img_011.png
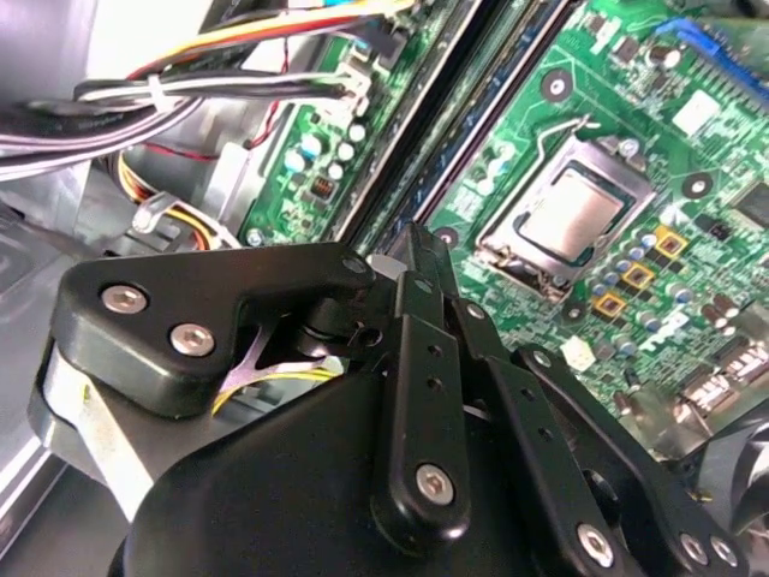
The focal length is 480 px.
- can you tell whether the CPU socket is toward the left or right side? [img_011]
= right
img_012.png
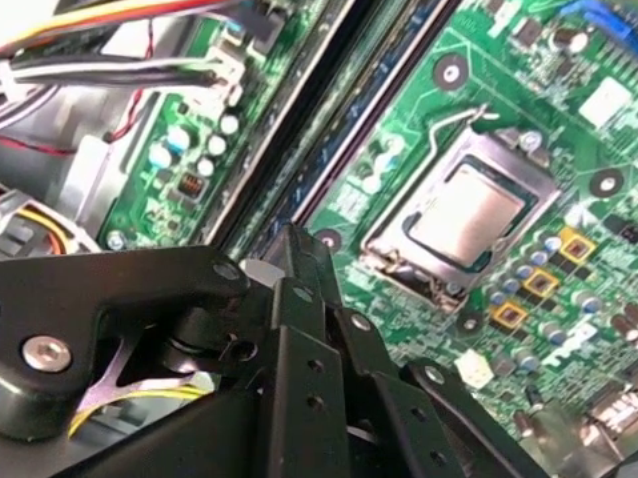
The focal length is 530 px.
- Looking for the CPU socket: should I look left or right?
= right
